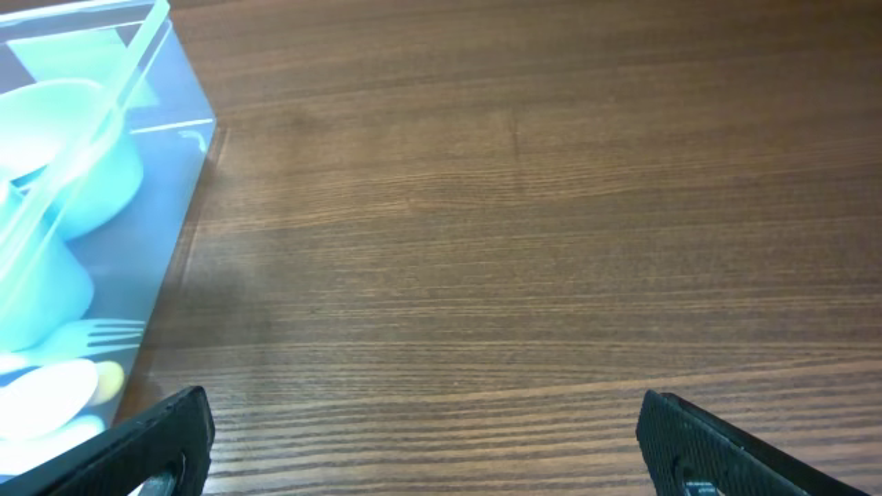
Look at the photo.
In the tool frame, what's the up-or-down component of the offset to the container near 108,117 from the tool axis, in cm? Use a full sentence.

Looking through the wrist camera, the vertical separation between the gripper's forward line and the container near 108,117 is 3.6 centimeters up.

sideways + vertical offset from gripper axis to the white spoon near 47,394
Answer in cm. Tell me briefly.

Move the gripper 18.3 centimeters left and 7.9 centimeters down.

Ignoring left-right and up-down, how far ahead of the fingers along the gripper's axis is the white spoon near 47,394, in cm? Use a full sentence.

In the gripper's forward direction, the gap from the tips to the white spoon near 47,394 measures 8.7 centimeters.

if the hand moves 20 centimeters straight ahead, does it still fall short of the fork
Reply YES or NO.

NO

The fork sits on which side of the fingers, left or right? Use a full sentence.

To grasp the fork, the jaws have to slide left.

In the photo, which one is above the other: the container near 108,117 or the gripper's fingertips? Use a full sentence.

In the photo, the container near 108,117 is above the gripper's fingertips.

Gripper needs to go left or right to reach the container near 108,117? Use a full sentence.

From the hand's current position, the container near 108,117 is to the left.

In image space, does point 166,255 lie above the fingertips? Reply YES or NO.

YES.

